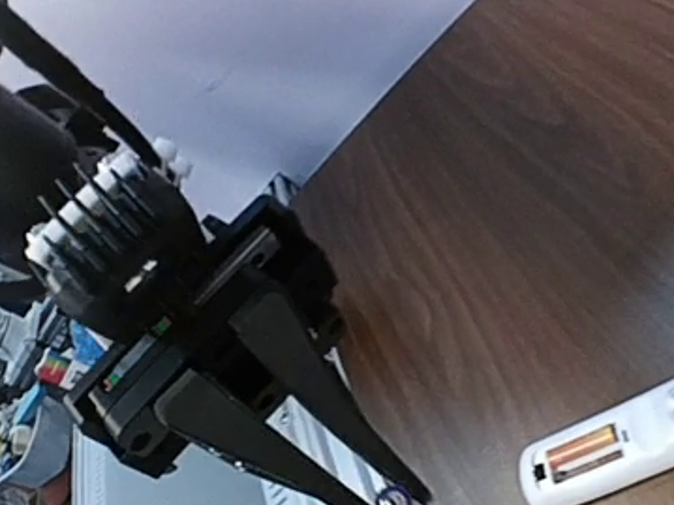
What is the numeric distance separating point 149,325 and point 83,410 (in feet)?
0.12

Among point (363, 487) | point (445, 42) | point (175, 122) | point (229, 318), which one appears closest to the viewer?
point (229, 318)

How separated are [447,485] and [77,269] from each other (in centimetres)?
34.8

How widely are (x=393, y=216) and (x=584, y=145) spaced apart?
0.654 feet

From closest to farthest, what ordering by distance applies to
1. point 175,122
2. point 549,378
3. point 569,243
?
1. point 549,378
2. point 569,243
3. point 175,122

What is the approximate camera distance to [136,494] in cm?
73.6

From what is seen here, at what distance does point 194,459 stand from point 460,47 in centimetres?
52.2

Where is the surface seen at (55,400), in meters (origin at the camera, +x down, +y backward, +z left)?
(0.452, -1.806, 0.874)

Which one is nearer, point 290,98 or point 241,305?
point 241,305

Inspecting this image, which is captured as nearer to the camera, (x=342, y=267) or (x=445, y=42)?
(x=342, y=267)

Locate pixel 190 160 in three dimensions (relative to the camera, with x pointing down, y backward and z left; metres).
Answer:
(-0.110, -0.765, 0.181)

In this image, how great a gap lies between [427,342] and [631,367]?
0.566 feet

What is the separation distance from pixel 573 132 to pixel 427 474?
0.28 m

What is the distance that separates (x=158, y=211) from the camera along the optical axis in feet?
0.41

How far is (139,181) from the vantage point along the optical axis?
127 millimetres

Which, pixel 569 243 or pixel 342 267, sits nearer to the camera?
pixel 569 243

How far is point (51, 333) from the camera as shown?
1.30 metres

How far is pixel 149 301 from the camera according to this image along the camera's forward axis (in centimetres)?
16.4

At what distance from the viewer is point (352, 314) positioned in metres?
0.57

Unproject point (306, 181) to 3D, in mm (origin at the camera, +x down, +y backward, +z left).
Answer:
(-88, -796, 38)

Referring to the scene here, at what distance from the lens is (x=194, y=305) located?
19.6cm

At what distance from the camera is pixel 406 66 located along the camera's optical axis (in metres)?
0.73

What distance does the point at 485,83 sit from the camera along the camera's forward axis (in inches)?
22.46
